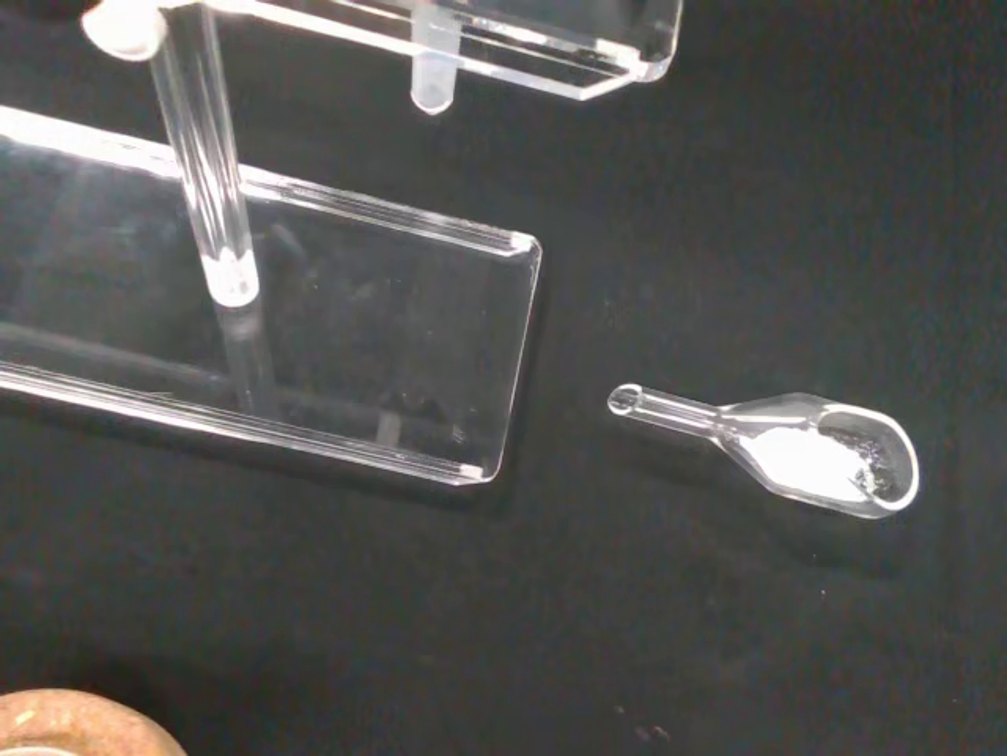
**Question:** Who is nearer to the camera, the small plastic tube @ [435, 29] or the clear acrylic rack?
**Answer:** the small plastic tube

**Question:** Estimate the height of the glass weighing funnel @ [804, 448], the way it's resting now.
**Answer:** 0.029 m

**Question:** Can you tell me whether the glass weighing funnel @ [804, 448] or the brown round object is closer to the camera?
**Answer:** the brown round object

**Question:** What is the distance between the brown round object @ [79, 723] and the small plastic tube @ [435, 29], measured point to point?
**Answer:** 0.194 m

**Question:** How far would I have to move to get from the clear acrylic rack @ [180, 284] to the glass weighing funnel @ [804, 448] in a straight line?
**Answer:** 0.218 m

